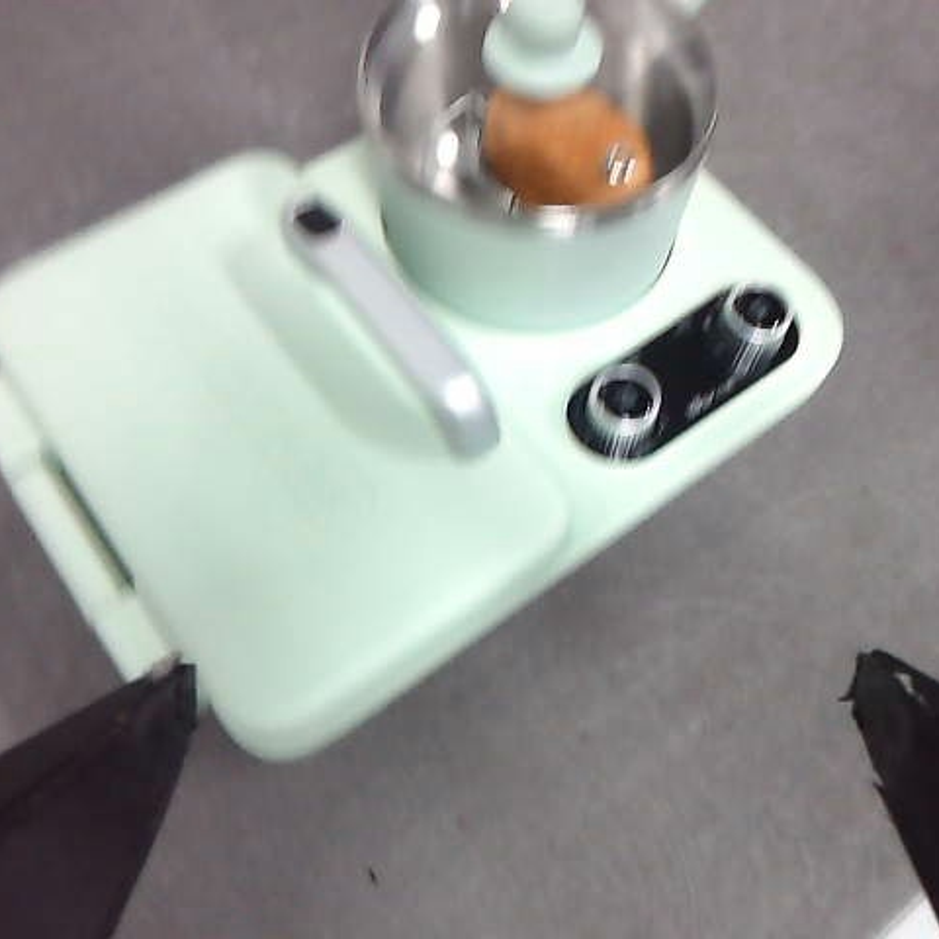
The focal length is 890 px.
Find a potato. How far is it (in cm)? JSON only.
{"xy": [562, 147], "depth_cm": 38.4}
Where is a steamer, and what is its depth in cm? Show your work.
Location: (523, 274)
Opposite edges: (370, 165), (703, 165)
Span in pixels = 703 - 370 = 333 px
Real span ≈ 14.3 cm
Depth = focal length × real span / span in pixels = 890 × 14.3 / 333 = 38.2 cm
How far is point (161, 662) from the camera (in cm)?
34.9
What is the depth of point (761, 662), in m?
0.438
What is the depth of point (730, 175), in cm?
55.7
